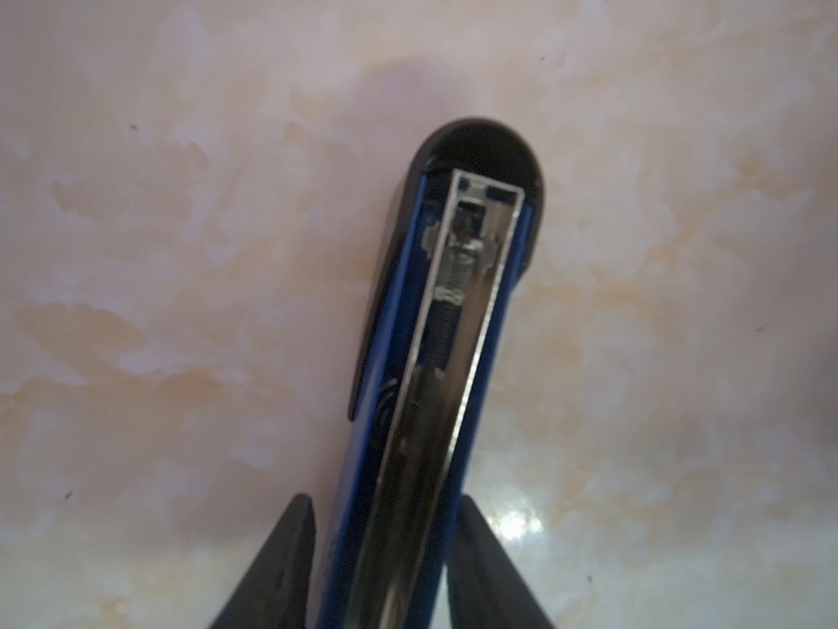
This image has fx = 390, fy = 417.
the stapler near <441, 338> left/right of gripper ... right
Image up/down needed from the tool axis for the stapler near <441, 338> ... up
